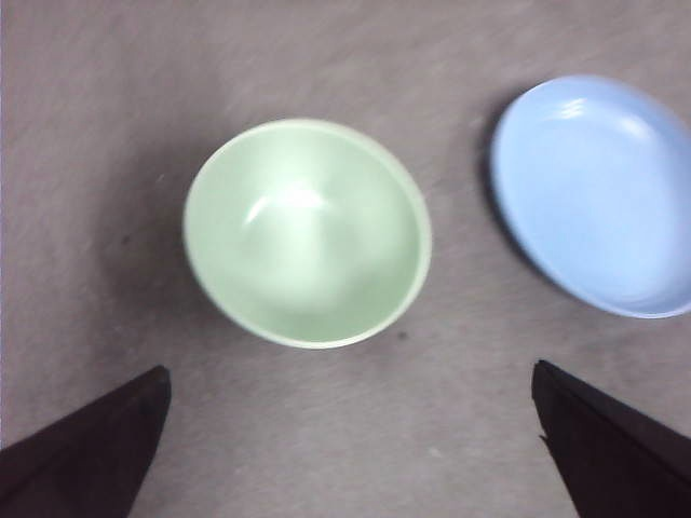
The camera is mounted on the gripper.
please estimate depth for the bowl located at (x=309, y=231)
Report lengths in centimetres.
33.8 centimeters
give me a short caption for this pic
pale green bowl beside a blue plate
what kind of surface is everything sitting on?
a mottled grey-brown surface
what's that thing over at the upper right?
it's a shallow blue plate.
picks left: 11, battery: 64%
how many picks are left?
there are 11 picks left.
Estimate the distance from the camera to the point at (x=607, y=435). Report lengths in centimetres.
9.1 centimeters
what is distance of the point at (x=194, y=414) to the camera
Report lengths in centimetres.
28.2 centimeters
